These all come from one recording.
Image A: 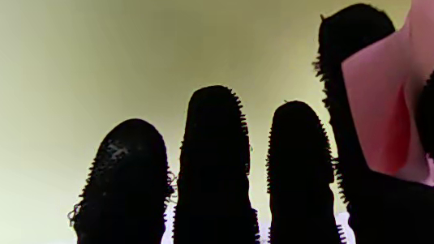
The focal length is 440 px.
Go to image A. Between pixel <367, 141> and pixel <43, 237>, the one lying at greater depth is pixel <43, 237>.
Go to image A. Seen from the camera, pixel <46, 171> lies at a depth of 18.0 cm.
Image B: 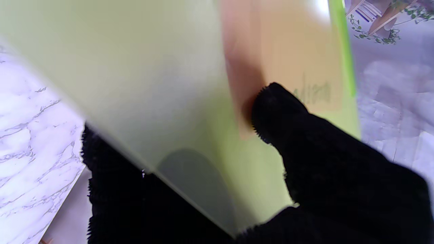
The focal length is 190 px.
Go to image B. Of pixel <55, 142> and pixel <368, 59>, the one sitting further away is pixel <368, 59>.
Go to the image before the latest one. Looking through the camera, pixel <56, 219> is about 19.2 cm away.
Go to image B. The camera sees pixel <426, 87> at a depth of 71.0 cm.
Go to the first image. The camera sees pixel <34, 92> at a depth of 16.4 cm.
